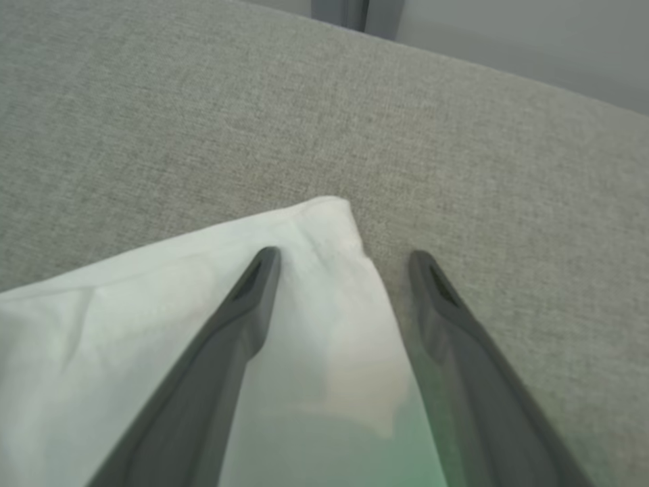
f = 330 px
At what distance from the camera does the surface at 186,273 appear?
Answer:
Approximately 10cm.
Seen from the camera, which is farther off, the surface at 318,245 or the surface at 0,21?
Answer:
The surface at 0,21.
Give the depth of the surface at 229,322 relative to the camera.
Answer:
Approximately 8cm.
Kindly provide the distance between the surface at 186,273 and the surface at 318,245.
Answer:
Approximately 4cm.
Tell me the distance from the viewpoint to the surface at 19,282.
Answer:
Approximately 10cm.
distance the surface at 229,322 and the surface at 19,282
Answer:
Approximately 7cm.
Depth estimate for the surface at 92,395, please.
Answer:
Approximately 9cm.
